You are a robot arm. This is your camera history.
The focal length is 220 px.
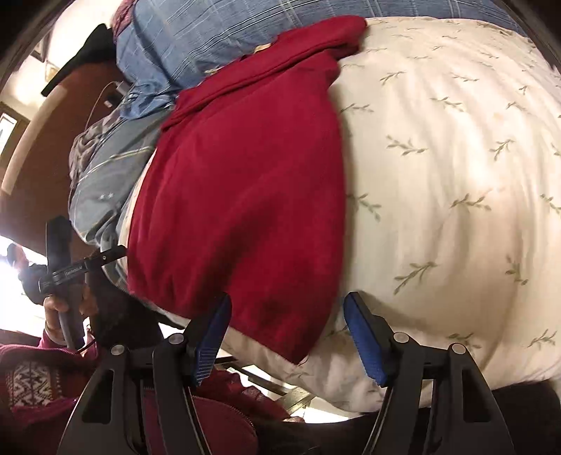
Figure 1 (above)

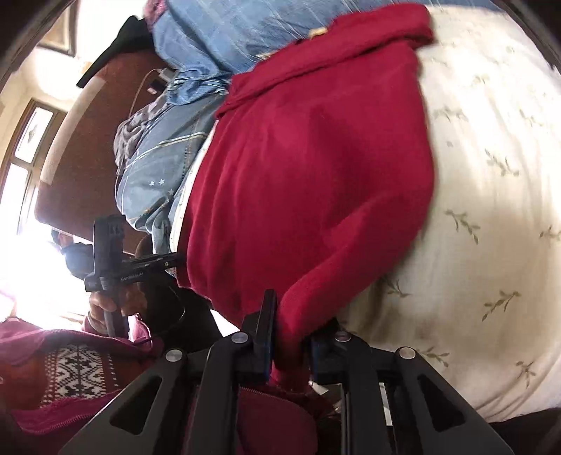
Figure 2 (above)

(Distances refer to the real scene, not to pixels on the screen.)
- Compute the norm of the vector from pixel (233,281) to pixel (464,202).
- It comes to 18.3 cm.
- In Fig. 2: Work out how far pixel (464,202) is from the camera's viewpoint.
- 8.5 cm or so.
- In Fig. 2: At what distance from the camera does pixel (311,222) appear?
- The depth is 13.3 cm.
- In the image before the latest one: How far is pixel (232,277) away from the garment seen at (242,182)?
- It's about 7.0 cm.
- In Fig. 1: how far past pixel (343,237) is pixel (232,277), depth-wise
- Approximately 2.9 cm.
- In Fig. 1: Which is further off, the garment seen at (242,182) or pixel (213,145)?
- Pixel (213,145) is the more distant one.
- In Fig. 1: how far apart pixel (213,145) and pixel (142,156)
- About 39.7 cm, straight-line.
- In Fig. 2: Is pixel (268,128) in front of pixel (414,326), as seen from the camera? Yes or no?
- no
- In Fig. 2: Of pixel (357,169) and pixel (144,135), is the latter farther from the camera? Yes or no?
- yes
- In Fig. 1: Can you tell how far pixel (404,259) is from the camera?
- Close to 9.6 cm.
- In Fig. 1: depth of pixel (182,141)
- 24.9 cm from the camera.
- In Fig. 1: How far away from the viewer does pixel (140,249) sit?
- I'd say 22.5 cm.
